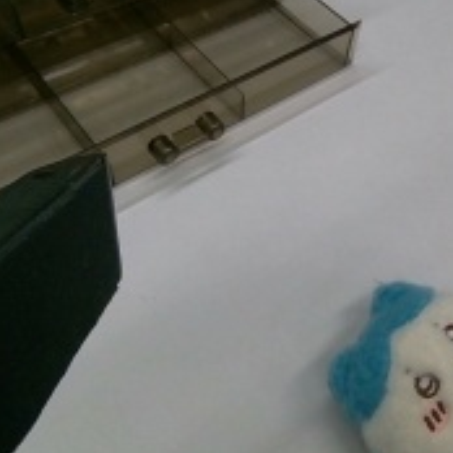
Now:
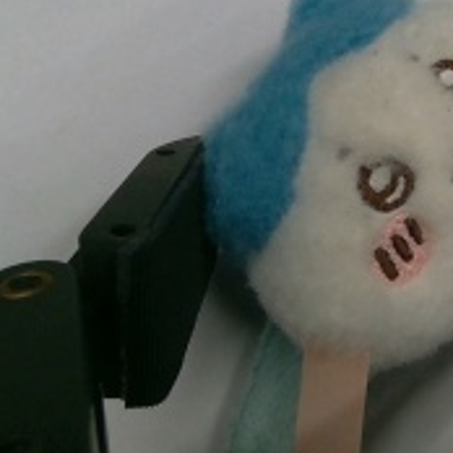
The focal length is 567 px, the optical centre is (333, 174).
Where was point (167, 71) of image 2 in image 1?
[295, 307]
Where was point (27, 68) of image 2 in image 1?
[221, 305]
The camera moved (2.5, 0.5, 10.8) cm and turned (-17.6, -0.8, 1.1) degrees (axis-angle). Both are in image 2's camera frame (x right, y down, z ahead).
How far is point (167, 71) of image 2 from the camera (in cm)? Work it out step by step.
Match in image 1: (295, 307)
Lens distortion: small
Corrected for the turn = (295, 307) rotated by (17.6, 0.8, -1.1) degrees = (305, 131)
Parallax in x = 305 - 167 = 138 px
Pixels from centre = 305 - 333 = -28 px
Depth = (focal length * move right - pixels from centre * move ahead) / parallax = (567 * 2.5 - (-28) * 10.8) / 138 = (1417.5 - (-302.4)) / 138 = 1719.9 / 138 = 12.5 cm
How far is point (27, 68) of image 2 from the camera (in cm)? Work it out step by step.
Match in image 1: (221, 305)
Lens distortion: small
Corrected for the turn = (221, 305) rotated by (17.6, 0.8, -1.1) degrees = (233, 130)
Parallax in x = 233 - 27 = 206 px
Pixels from centre = 233 - 333 = -100 px
Depth = (focal length * move right - pixels from centre * move ahead) / parallax = (567 * 2.5 - (-100) * 10.8) / 206 = (1417.5 - (-1080)) / 206 = 2497.5 / 206 = 12.1 cm
